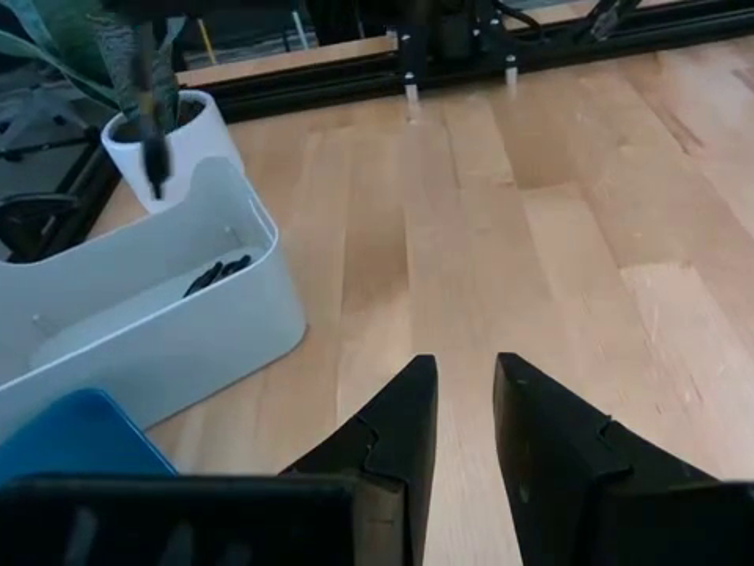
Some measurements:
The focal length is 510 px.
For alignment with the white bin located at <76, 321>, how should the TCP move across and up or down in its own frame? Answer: left: 26.6cm; down: 9.5cm
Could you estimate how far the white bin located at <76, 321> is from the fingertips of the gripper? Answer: approximately 37.3cm
